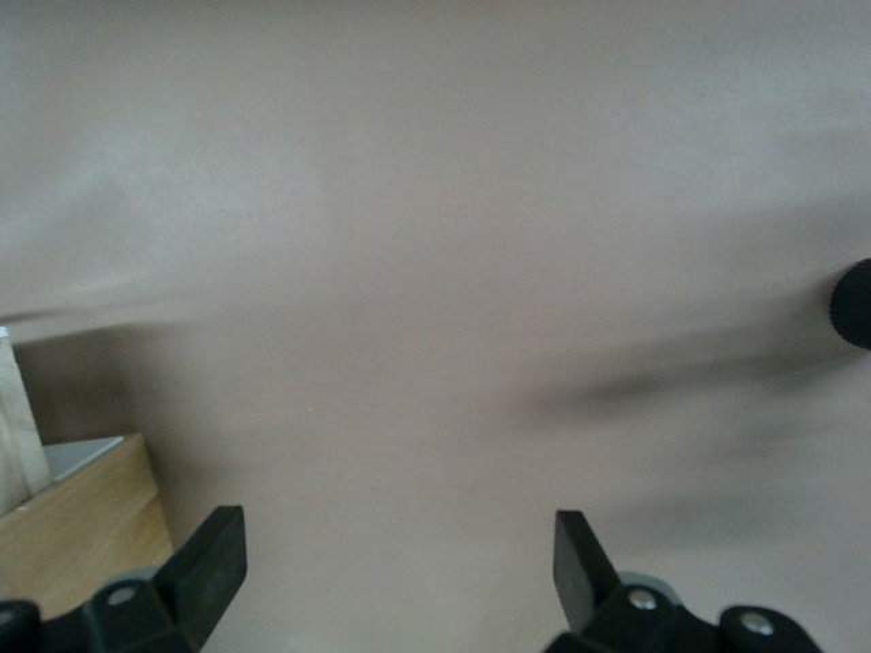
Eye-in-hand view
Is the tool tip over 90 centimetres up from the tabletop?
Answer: Nope
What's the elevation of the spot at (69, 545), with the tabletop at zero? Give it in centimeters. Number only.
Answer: 13.4
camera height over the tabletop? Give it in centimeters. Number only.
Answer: 54.3
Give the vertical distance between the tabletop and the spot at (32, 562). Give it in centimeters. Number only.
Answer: 17.3
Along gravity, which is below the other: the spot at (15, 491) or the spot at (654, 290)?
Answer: spot at (654, 290)
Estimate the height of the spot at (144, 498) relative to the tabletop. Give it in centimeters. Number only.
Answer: 2.5
